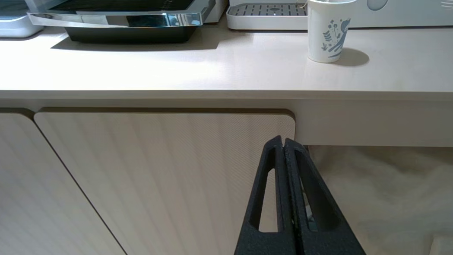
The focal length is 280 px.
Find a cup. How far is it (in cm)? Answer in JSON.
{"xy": [328, 12], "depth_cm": 39.4}
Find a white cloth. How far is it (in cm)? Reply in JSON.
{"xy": [436, 203], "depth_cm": 69.8}
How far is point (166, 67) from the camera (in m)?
0.45
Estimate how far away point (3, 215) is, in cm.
63.3
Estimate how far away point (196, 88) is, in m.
0.40
